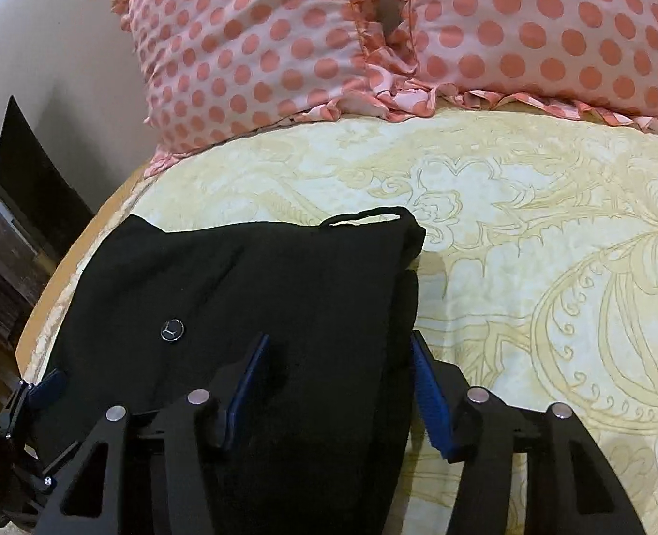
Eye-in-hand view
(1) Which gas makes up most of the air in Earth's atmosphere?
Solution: Nitrogen
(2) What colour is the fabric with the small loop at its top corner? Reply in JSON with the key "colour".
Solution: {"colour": "black"}
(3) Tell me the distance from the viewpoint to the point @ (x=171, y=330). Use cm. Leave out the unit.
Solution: 13.9
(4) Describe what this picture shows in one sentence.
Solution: Black gripper jaws with blue pads are positioned around a black piece of fabric on a bed with a cream patterned cover and two polka-dot pillows.
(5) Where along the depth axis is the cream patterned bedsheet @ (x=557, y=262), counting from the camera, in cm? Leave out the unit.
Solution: 12.3
